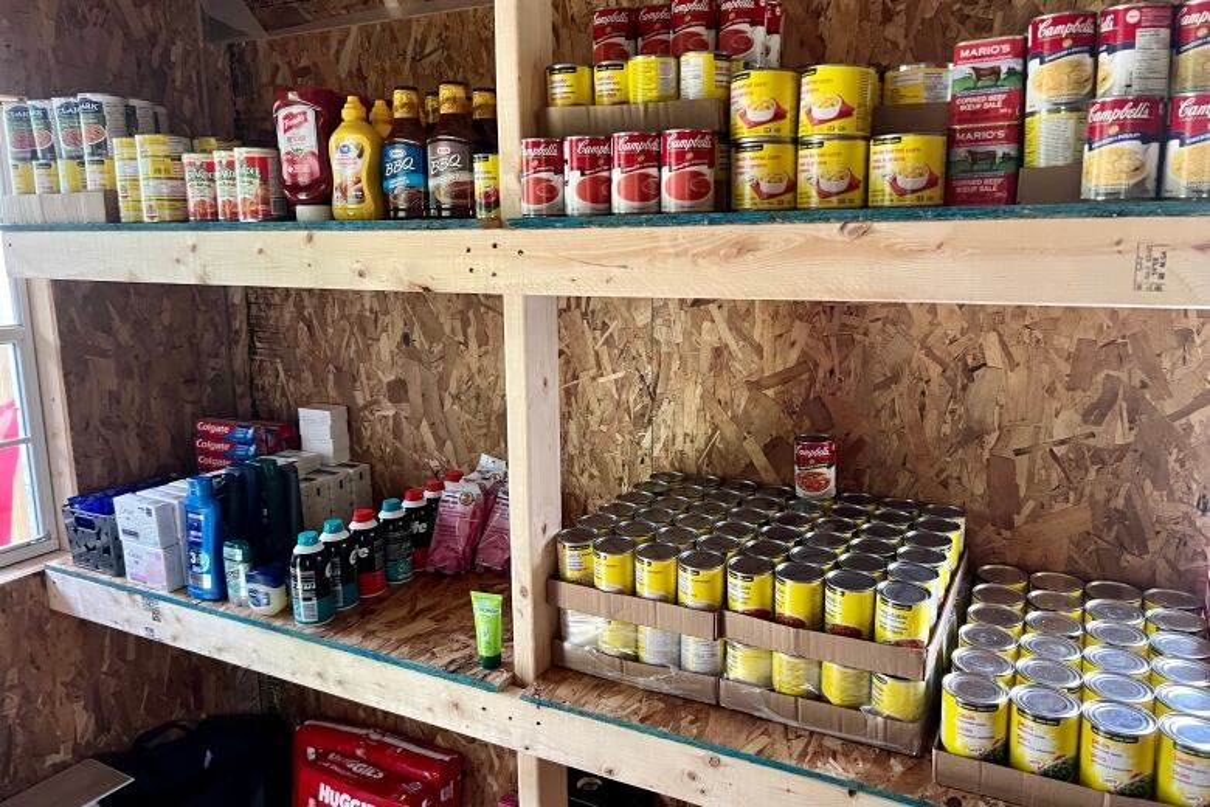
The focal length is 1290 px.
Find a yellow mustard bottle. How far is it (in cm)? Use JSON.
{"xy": [356, 166], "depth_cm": 183.5}
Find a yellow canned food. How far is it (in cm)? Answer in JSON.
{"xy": [1044, 731], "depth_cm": 147.7}
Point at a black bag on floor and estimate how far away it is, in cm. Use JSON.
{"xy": [207, 764], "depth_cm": 243.6}
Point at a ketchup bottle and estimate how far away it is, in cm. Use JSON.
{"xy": [306, 148], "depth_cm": 189.0}
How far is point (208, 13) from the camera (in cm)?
248.9
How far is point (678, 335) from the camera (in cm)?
209.3
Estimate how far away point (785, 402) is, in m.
2.01
